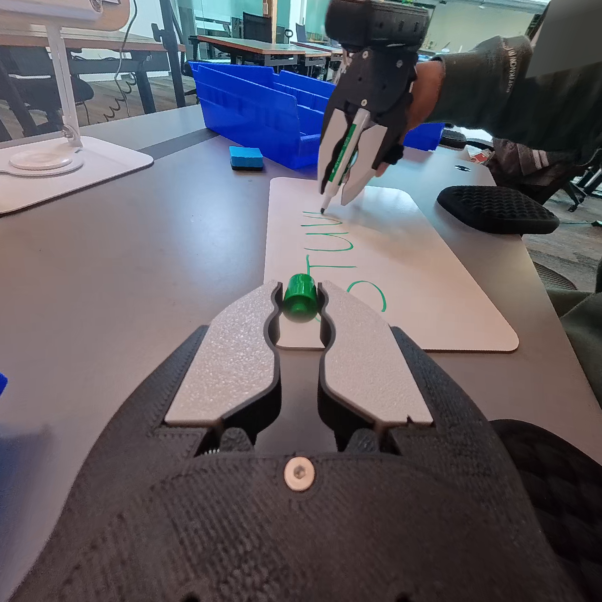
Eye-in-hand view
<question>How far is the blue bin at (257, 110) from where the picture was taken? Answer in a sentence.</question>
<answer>The image puts the blue bin at (257, 110) at a depth of 42.2 centimetres.</answer>
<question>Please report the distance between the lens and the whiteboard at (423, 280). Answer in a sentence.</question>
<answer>From the look of it, the whiteboard at (423, 280) is 27.0 centimetres from the camera.</answer>
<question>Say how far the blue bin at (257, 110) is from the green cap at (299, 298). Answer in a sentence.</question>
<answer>The blue bin at (257, 110) and the green cap at (299, 298) are 44.3 centimetres apart.</answer>
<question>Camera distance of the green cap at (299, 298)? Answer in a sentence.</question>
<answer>The green cap at (299, 298) appears at a camera distance of 12.2 centimetres.</answer>
